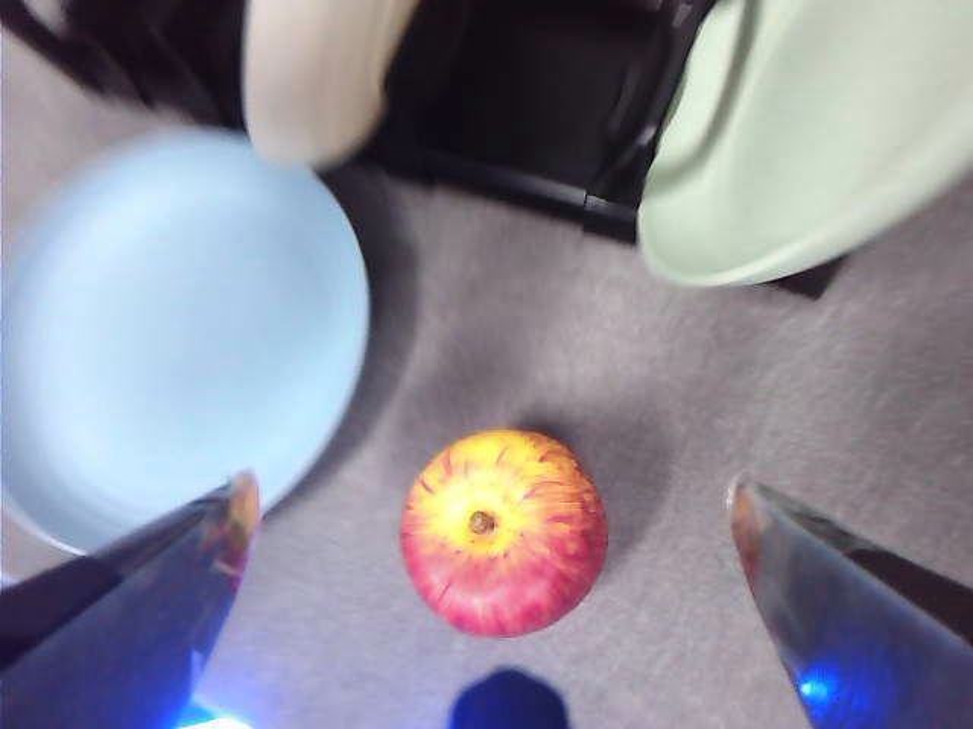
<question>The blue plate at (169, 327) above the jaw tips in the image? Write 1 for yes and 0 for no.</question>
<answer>1</answer>
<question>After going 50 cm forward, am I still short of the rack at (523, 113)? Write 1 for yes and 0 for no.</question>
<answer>0</answer>
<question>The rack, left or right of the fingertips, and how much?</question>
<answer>Right by 1.2 cm</answer>
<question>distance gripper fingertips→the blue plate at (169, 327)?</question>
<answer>About 25.9 cm</answer>
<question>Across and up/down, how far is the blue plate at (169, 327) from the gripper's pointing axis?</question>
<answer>Left by 15.9 cm; down by 3.2 cm</answer>
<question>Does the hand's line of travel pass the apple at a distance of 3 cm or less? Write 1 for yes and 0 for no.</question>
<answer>0</answer>
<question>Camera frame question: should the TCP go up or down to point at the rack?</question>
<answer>Up</answer>
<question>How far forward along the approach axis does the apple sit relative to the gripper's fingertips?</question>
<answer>About 7.1 cm</answer>
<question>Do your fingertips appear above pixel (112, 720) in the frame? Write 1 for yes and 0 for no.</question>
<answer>1</answer>
